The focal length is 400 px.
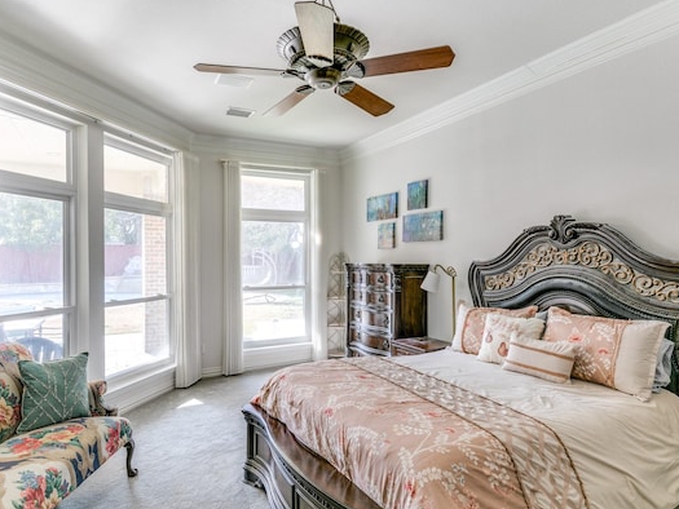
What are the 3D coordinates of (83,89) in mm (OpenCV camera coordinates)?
(-2149, -1382, 3256)

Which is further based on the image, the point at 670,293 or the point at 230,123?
the point at 230,123

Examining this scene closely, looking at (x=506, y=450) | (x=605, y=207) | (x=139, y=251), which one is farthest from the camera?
(x=139, y=251)

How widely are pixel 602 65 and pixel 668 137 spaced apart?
69 centimetres

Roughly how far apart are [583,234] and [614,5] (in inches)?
55.5

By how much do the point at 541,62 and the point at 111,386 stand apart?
4.61m

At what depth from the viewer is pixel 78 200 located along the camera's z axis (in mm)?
3376

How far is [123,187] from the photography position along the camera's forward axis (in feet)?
13.0

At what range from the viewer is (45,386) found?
2266 mm

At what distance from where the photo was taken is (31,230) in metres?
3.00

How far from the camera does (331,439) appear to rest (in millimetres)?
1950

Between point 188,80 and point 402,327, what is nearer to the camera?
point 188,80

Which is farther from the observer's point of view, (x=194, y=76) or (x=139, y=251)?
(x=139, y=251)

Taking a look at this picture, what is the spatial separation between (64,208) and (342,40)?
279 centimetres

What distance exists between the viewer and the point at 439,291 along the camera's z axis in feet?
13.8

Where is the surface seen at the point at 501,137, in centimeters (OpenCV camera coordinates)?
(140, -102, 359)

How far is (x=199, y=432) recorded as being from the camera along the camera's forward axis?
339 cm

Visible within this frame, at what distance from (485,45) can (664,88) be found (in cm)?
112

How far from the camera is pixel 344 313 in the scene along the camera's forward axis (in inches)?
221

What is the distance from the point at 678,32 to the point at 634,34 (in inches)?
8.8

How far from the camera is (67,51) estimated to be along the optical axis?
2.83 metres

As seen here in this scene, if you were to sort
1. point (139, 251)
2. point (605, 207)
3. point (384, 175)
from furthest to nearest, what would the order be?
1. point (384, 175)
2. point (139, 251)
3. point (605, 207)

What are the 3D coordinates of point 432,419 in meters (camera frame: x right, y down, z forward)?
(0.41, 0.74, 1.82)
